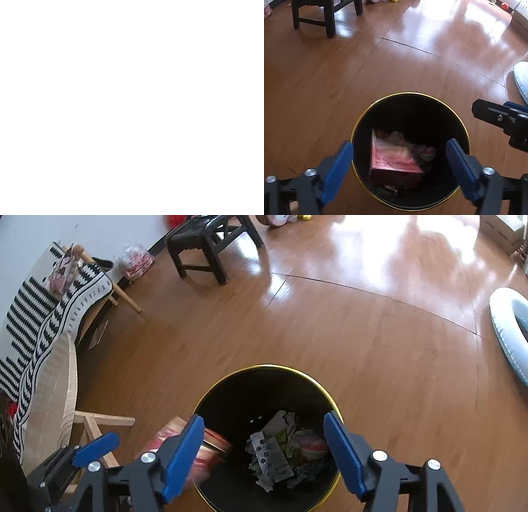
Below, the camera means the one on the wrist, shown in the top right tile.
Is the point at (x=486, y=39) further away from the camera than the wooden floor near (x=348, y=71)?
Yes.

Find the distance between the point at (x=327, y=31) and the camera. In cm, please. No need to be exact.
74 centimetres.

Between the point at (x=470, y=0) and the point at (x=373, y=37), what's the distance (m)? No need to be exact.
1.75 metres.

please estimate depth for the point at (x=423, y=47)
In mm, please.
803 millimetres.

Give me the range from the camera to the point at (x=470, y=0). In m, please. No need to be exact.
1.52 metres.

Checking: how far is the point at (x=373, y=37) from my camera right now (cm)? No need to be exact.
80 centimetres.

